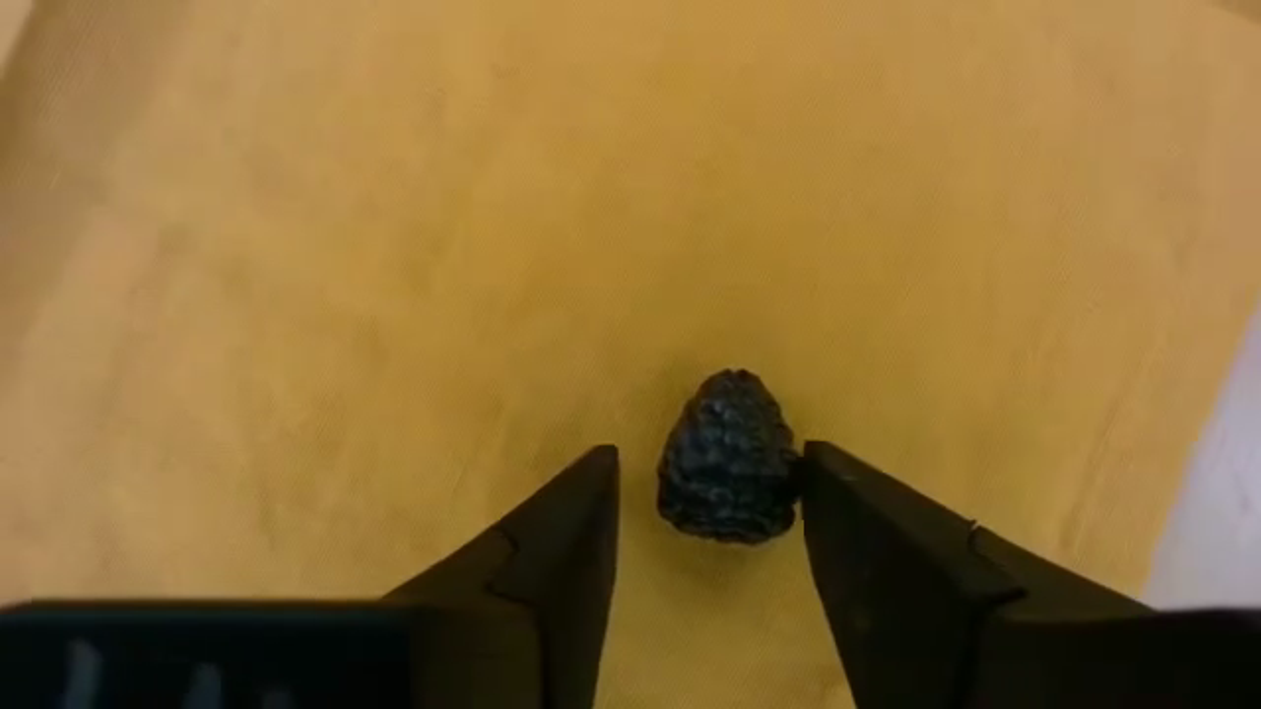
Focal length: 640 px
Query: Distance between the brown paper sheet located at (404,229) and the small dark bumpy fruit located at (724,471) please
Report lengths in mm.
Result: 70 mm
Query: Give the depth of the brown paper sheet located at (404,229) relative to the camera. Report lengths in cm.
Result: 11.4 cm
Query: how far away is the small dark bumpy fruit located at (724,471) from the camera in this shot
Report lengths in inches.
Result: 3.9 in
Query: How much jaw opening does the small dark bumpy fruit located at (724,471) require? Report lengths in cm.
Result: 2.1 cm
